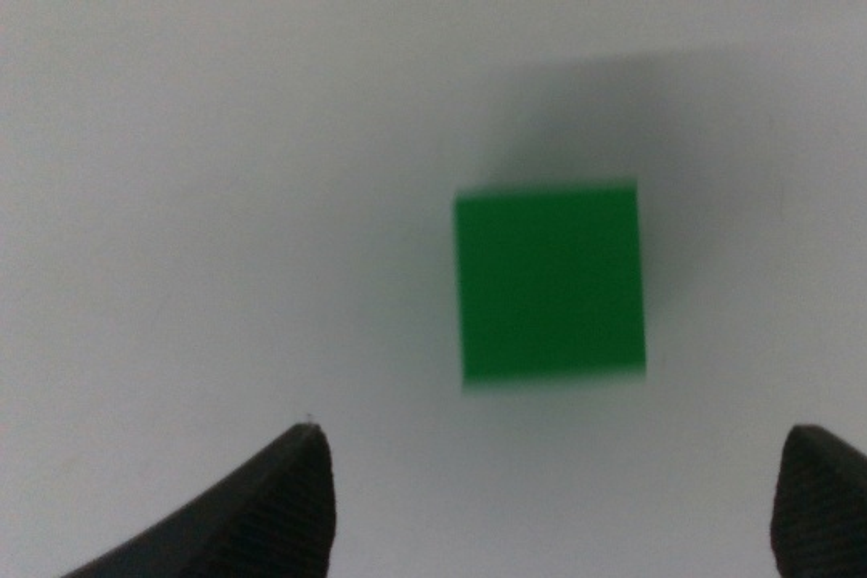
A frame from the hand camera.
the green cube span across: 1.8 in
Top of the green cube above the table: 2.5 in
